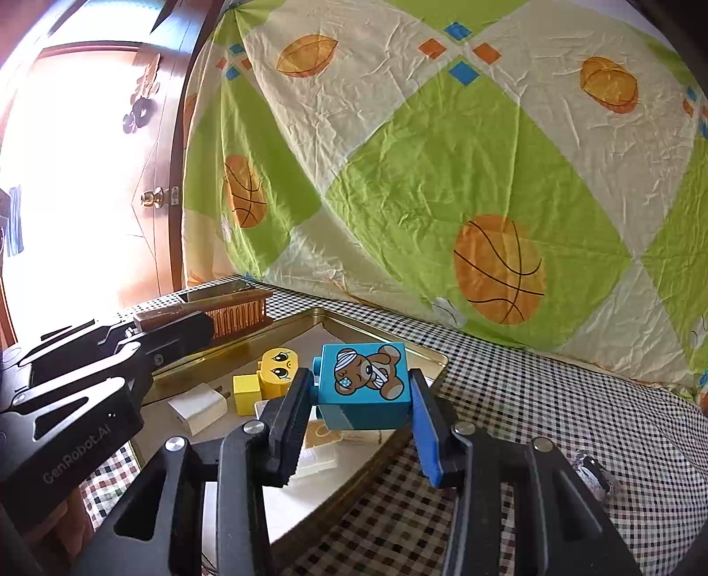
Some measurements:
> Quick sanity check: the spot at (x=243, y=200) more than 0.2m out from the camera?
yes
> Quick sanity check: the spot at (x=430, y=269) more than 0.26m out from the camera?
yes
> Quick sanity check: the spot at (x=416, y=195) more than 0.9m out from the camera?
no
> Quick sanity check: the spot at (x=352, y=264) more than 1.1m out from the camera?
no
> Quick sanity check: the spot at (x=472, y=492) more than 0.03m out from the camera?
yes
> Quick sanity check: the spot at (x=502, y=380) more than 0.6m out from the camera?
no
